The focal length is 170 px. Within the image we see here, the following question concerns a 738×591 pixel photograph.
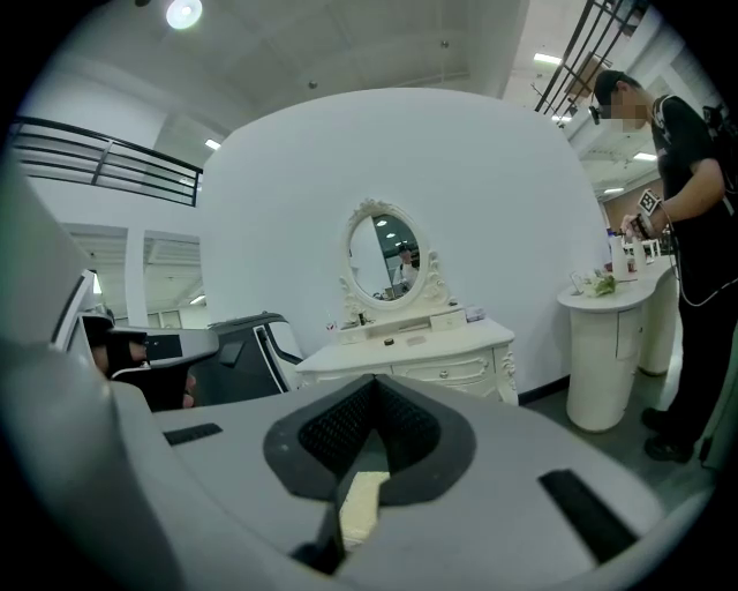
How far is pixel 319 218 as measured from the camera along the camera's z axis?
40.47 inches

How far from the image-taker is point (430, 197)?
89.2 centimetres

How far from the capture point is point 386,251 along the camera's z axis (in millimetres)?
1051

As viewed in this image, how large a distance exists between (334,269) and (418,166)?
2.606 feet

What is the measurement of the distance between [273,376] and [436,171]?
4.812 ft

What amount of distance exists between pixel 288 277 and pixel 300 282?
9.7cm

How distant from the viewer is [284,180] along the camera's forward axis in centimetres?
104.4

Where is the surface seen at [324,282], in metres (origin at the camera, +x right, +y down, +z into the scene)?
(-0.296, -0.057, 1.063)

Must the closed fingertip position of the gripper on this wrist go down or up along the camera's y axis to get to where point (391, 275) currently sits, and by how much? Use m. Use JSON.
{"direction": "up", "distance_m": 0.151}

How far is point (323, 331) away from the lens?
1.093 m

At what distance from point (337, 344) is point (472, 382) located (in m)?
0.756

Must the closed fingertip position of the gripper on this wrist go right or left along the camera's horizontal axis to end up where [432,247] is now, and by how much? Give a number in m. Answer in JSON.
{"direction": "right", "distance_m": 0.343}

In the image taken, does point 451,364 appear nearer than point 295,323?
Yes

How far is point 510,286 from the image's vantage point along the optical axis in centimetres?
83.6

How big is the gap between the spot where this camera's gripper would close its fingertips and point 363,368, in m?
0.636

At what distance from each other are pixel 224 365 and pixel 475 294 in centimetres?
130.5

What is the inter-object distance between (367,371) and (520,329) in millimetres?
917

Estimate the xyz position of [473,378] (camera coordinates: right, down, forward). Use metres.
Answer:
(0.376, 0.323, 0.557)

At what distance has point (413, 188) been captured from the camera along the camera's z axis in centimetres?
90.5

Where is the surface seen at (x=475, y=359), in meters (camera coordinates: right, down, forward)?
(0.374, 0.247, 0.553)

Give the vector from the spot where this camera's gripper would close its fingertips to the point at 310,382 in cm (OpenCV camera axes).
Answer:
(-29.6, 39.8, 67.1)

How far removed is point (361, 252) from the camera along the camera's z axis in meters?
1.082

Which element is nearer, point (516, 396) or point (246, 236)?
point (516, 396)

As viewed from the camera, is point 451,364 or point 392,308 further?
point 392,308

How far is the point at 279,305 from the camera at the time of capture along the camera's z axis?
1137mm
